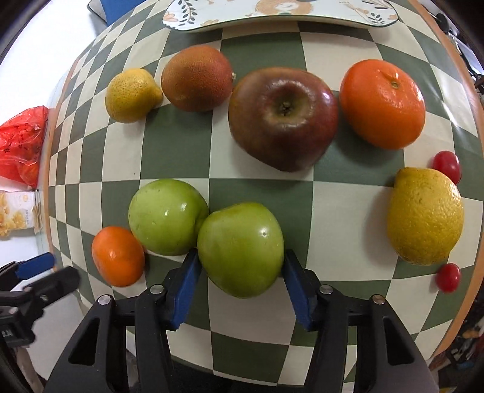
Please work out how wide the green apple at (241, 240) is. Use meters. Close to 0.049 meters.
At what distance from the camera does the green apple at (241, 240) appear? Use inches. Maybe 3.7 inches.
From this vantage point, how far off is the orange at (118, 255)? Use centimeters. 13.0 centimeters, roughly.
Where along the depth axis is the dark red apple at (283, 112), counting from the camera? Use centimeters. The depth is 7.4 centimeters.
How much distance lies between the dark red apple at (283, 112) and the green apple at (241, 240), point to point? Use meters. That's roughly 0.065 meters.
